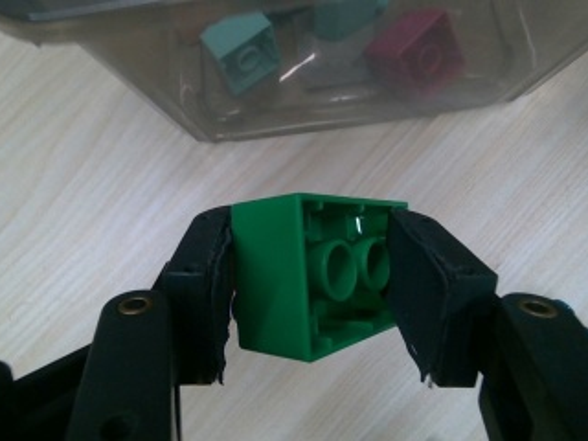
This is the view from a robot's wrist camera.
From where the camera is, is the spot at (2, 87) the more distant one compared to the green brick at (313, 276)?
yep
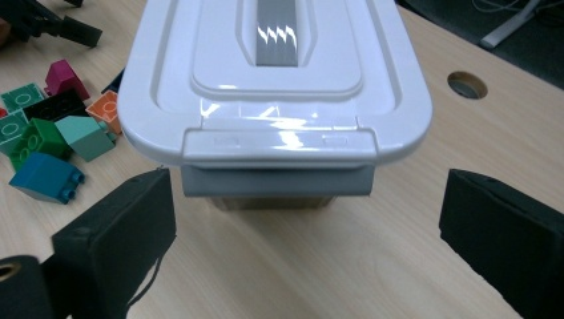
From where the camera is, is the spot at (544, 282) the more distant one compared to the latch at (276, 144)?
nope
